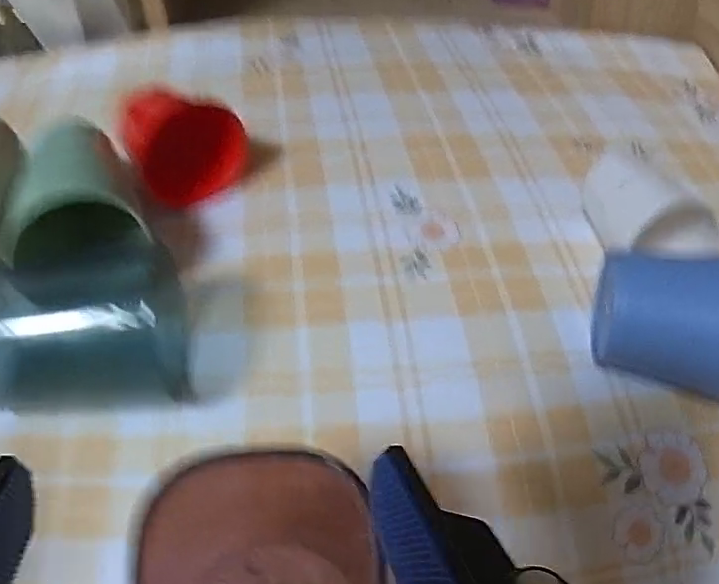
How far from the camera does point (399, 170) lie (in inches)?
14.90

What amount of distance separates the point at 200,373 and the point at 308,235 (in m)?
0.103

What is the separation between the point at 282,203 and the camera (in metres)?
0.354

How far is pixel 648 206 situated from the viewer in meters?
0.285

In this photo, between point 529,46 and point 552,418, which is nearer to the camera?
point 552,418

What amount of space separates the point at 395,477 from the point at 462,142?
0.331 metres

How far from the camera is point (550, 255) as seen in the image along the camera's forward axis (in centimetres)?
33.6

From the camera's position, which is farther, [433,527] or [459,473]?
[459,473]

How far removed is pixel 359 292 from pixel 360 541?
187 millimetres

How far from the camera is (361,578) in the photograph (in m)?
0.129

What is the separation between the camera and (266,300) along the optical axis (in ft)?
0.998

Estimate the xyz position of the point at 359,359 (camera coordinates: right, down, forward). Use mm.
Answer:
(0, 31, 283)

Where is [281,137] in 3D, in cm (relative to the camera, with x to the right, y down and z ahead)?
(-4.9, -10.3, 39.9)

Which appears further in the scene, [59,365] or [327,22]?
[327,22]

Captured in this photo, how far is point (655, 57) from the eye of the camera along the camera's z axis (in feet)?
1.719

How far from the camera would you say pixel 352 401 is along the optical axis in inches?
10.59

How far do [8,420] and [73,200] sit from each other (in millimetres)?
111

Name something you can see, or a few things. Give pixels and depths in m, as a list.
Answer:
- translucent brown cup (258,578): 0.128 m
